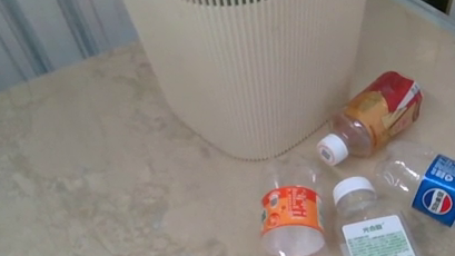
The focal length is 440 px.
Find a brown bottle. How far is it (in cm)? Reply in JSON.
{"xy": [379, 114], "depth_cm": 46.3}
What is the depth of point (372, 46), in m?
0.634
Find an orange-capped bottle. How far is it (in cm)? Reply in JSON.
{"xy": [293, 230], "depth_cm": 37.3}
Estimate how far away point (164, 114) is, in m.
0.558
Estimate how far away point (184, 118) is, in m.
0.529
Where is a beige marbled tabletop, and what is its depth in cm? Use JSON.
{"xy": [101, 187], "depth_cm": 48.3}
